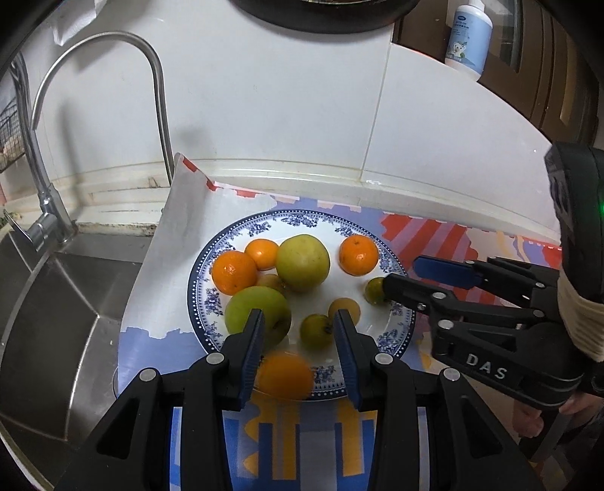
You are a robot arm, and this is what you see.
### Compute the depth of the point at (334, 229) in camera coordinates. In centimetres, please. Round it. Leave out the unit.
28

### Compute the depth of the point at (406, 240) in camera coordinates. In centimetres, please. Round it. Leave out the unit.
30

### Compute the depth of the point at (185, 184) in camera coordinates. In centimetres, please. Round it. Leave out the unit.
21

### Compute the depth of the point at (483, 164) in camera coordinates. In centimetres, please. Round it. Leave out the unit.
27

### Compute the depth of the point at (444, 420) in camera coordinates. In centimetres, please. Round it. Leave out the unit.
5

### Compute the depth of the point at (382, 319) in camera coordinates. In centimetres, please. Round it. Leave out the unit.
20

